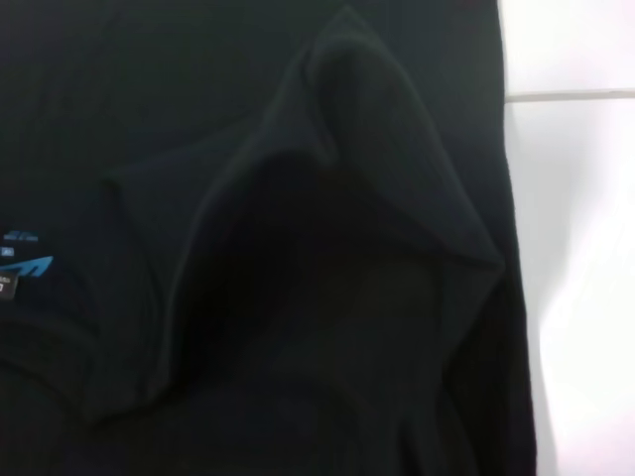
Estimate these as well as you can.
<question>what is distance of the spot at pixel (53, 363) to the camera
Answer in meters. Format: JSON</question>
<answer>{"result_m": 0.274}</answer>
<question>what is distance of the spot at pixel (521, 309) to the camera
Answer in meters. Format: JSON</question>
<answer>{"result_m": 0.235}</answer>
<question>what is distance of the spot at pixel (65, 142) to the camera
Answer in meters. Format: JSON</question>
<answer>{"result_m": 0.358}</answer>
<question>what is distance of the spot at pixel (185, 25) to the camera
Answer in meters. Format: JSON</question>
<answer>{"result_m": 0.395}</answer>
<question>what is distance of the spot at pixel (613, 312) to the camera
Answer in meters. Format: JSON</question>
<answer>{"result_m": 0.227}</answer>
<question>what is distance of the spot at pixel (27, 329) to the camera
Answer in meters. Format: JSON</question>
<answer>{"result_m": 0.288}</answer>
